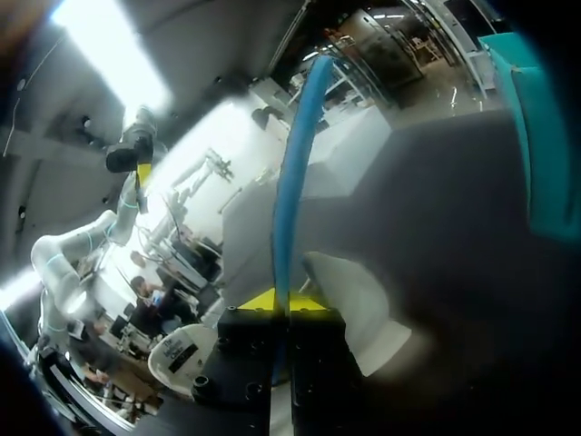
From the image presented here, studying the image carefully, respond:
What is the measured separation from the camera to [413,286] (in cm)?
16.3

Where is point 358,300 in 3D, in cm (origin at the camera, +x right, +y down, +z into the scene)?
(5.1, 5.6, 11.9)

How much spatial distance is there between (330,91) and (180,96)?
3462mm

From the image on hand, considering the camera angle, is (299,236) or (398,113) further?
(398,113)

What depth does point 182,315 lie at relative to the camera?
6.678 ft

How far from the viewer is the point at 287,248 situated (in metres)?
0.09

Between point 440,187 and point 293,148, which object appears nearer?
point 293,148

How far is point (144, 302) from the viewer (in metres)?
1.62

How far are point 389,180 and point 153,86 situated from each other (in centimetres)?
444.6

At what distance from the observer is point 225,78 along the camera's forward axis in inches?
152.90

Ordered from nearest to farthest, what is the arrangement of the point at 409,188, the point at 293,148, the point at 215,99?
the point at 293,148 < the point at 409,188 < the point at 215,99

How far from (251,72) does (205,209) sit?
384.5 cm

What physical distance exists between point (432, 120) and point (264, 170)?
4560mm

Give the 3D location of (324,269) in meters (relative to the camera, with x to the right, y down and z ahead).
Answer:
(0.028, 0.034, 0.129)

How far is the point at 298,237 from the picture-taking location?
17.51 inches

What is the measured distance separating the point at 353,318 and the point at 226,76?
5644 mm

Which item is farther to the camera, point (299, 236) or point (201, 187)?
point (201, 187)

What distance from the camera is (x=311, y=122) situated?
0.229ft

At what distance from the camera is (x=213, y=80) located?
3741 millimetres

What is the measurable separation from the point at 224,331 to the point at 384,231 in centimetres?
25.7

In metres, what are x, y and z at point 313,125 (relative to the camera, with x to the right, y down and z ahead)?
(0.012, -0.038, 0.071)

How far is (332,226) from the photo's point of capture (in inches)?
14.64

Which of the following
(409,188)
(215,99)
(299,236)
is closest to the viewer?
(409,188)
